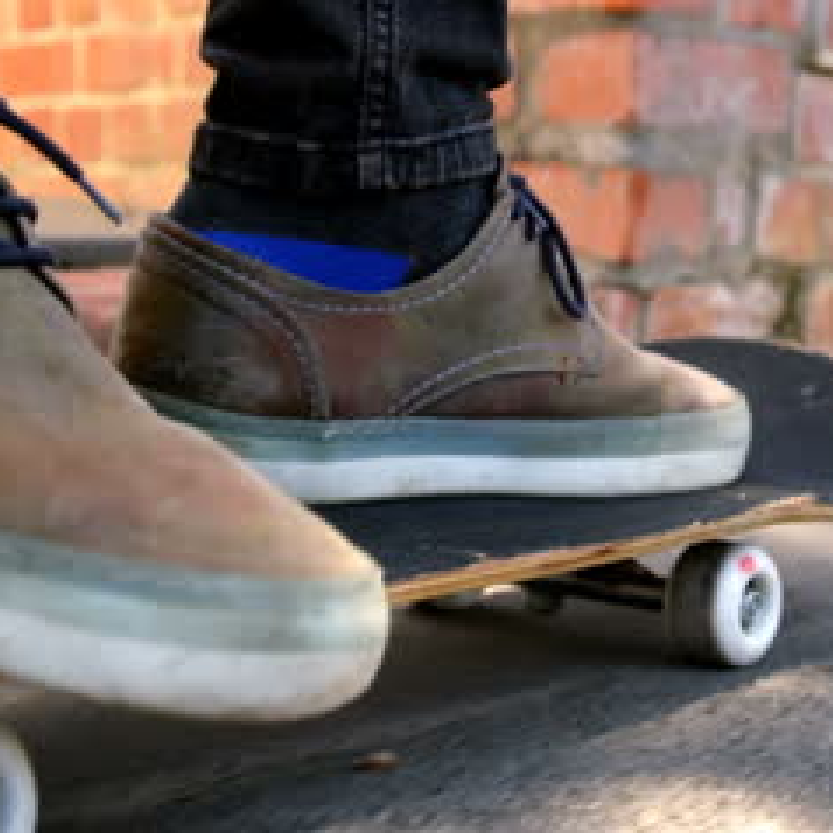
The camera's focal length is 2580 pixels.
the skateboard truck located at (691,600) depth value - 118 centimetres
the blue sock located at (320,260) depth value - 112 centimetres
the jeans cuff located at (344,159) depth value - 112 centimetres
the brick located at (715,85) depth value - 171 centimetres
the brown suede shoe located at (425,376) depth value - 112 centimetres
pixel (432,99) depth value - 114 centimetres
